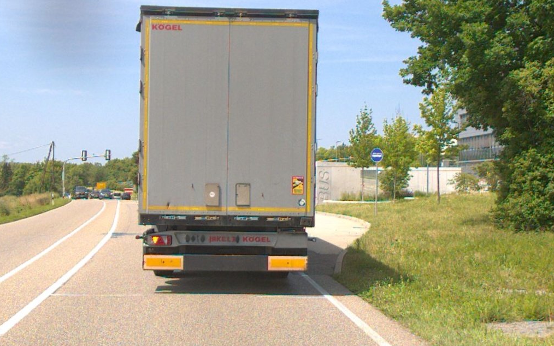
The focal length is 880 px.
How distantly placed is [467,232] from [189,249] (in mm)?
11857

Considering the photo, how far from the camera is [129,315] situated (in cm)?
1020

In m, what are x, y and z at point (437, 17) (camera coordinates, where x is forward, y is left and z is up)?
(23.20, -4.16, 3.84)

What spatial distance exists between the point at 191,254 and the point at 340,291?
2.29 meters

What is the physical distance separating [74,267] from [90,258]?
2.14 m

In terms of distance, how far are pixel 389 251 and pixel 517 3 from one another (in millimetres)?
8166

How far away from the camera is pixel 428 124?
41333 millimetres

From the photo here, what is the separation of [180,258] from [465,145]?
30567 millimetres

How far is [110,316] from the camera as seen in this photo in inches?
400

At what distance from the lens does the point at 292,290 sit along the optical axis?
1300 centimetres

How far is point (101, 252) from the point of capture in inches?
783

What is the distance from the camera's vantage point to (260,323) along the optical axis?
9.89m

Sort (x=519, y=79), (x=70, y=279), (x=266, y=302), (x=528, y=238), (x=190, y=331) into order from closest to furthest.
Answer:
(x=190, y=331) → (x=266, y=302) → (x=70, y=279) → (x=528, y=238) → (x=519, y=79)

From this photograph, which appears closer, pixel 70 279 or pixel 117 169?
pixel 117 169

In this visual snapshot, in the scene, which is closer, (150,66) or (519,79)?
(150,66)

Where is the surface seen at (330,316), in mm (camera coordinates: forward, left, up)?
(10632, -638, -1642)

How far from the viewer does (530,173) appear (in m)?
22.4

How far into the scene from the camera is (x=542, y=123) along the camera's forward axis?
23122 mm

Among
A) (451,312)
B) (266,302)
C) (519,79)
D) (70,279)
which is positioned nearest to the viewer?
(451,312)

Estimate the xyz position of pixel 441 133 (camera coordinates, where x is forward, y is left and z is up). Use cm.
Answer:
(4114, -755, 172)

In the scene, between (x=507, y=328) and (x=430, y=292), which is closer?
(x=507, y=328)

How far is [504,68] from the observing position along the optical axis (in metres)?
23.6

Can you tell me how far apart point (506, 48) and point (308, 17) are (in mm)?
15809
